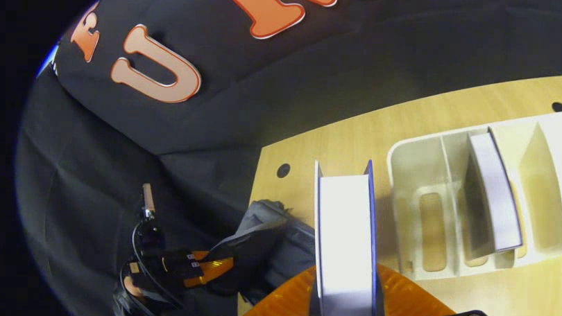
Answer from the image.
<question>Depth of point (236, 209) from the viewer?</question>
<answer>Estimated at 98.9cm.</answer>
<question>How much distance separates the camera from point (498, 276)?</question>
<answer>Its depth is about 18.6cm.</answer>
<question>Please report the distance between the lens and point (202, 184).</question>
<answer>101.6cm, roughly.</answer>
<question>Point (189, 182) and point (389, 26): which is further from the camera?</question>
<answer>Point (189, 182), by depth.</answer>
